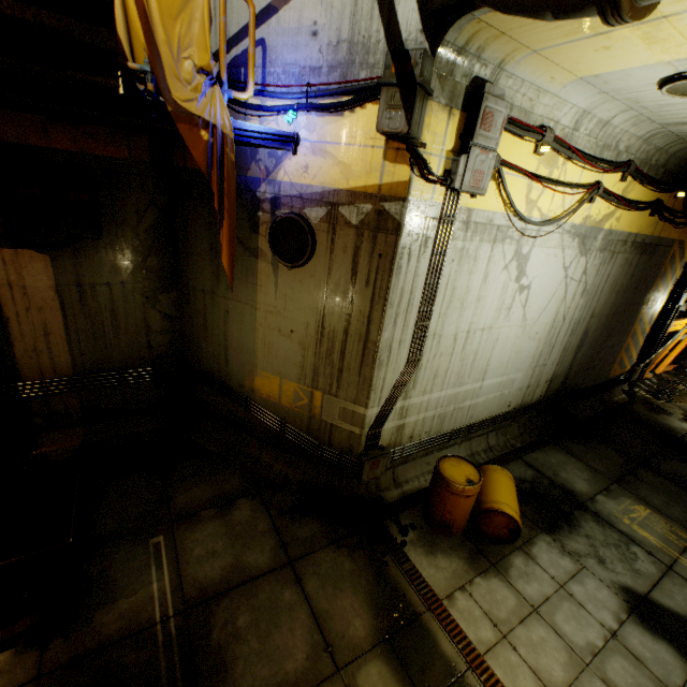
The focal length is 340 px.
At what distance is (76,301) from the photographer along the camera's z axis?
601cm

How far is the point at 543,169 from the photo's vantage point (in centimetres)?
562

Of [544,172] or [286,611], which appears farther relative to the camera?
[544,172]

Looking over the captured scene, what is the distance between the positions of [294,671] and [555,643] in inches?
142

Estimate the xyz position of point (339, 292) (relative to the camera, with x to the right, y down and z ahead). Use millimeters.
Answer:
(-58, -792, 5336)

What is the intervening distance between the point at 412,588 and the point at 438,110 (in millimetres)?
6674

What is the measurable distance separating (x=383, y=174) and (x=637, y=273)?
8.63 m

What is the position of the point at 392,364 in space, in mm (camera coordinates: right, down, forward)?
(806, 346, 5672)

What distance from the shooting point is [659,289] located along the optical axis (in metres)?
10.5

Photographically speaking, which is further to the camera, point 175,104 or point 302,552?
point 302,552

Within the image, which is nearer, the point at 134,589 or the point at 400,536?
the point at 134,589

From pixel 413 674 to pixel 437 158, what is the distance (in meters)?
6.55

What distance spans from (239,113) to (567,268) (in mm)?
6866

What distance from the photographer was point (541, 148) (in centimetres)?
529

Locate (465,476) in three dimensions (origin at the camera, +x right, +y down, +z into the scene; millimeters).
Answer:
(2096, 2281, 5910)

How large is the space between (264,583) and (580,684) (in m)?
4.31

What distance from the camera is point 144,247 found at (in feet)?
20.3

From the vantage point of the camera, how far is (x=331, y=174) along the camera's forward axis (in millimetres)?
4816

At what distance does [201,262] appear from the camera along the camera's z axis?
20.7 ft

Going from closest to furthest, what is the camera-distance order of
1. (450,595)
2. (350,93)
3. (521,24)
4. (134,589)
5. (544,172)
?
1. (521,24)
2. (350,93)
3. (134,589)
4. (450,595)
5. (544,172)

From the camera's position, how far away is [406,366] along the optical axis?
5820 millimetres

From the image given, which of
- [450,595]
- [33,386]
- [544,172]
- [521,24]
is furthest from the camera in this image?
[33,386]

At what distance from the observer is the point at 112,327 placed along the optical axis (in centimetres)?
646
